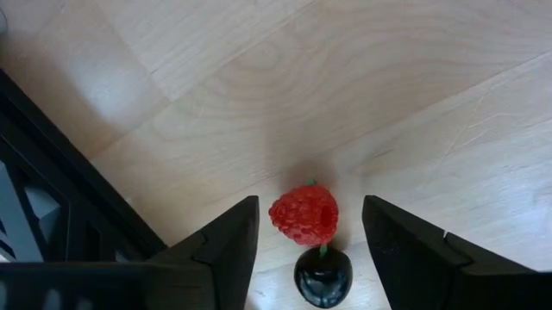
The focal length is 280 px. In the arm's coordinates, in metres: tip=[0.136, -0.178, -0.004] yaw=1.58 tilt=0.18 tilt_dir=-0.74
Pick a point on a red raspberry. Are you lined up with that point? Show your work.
Red raspberry: pixel (304, 213)
Where the gripper would land: (304, 206)
Error right in the image ≈ 0.000 m
Error up in the image ≈ 0.002 m
Image right, in the arm's axes = (cos(yaw), sin(yaw)) = (cos(1.58), sin(1.58)) = (-0.009, 1.000)
Image up, in the arm's axes = (-sin(yaw), cos(yaw)) = (-1.000, -0.009)
Move = error right × image right + error up × image up = 0.000 × (-0.009, 1.000) + 0.002 × (-1.000, -0.009) = (-0.002, 0.000) m
New position = tip + move = (0.136, -0.178) + (-0.002, 0.000) = (0.134, -0.178) m
Distance to move = √((-0.002)² + 0.000²) = 0.002 m
Lined up (within 0.02 m)? 0.002 < 0.02, so yes
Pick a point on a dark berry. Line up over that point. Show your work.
Dark berry: pixel (323, 275)
Where the gripper would land: (304, 206)
Error right in the image ≈ 0.010 m
Error up in the image ≈ -0.030 m
Image right, in the arm's axes = (cos(yaw), sin(yaw)) = (cos(1.58), sin(1.58)) = (-0.009, 1.000)
Image up, in the arm's axes = (-sin(yaw), cos(yaw)) = (-1.000, -0.009)
Move = error right × image right + error up × image up = 0.010 × (-0.009, 1.000) + (-0.030) × (-1.000, -0.009) = (0.030, 0.010) m
New position = tip + move = (0.136, -0.178) + (0.030, 0.010) = (0.166, -0.168) m
Distance to move = √(0.030² + 0.010²) = 0.032 m
Lined up already (within 0.02 m)? 0.032 ≥ 0.02, so no
